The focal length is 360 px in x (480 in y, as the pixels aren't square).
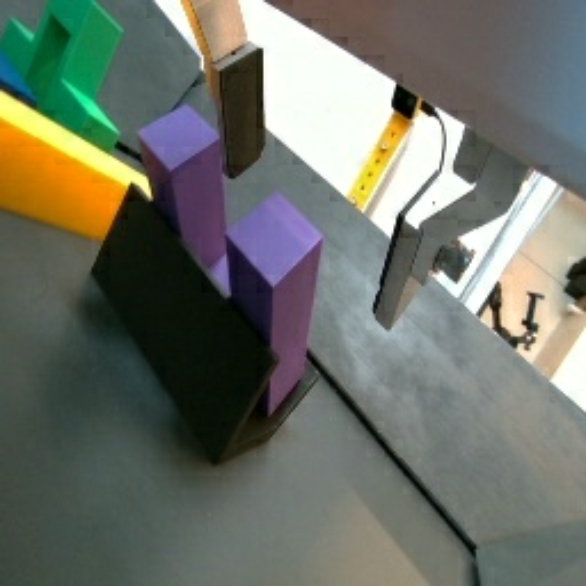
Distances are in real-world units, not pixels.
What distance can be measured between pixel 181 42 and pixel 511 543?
0.688m

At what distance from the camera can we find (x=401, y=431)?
36.6 centimetres

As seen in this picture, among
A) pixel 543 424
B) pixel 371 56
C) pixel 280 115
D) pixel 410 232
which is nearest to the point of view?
pixel 371 56

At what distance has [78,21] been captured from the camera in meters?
0.295

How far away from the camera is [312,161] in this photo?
0.664 m

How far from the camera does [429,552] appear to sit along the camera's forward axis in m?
0.260

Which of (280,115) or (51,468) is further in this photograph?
(280,115)

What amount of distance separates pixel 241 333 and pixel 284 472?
7.6cm

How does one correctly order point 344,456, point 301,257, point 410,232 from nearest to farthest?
point 410,232 < point 301,257 < point 344,456

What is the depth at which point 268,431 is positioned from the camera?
0.679ft

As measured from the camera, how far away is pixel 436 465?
35.3 centimetres

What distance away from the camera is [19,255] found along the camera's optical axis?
17.7 centimetres

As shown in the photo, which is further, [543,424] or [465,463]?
[543,424]

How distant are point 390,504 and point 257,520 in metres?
0.153

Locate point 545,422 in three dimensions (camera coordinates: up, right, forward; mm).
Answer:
(-104, 285, 389)

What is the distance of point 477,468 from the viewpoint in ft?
1.168

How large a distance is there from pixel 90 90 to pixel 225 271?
0.211 meters

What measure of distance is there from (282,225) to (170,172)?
0.058 m

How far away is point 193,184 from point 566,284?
4.990 m

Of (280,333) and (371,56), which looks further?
(280,333)

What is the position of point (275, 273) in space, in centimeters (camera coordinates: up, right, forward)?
(0.7, -0.4, 14.3)

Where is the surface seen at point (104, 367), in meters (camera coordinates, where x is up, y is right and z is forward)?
(-0.025, -0.083, 0.162)

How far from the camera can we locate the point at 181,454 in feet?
0.515
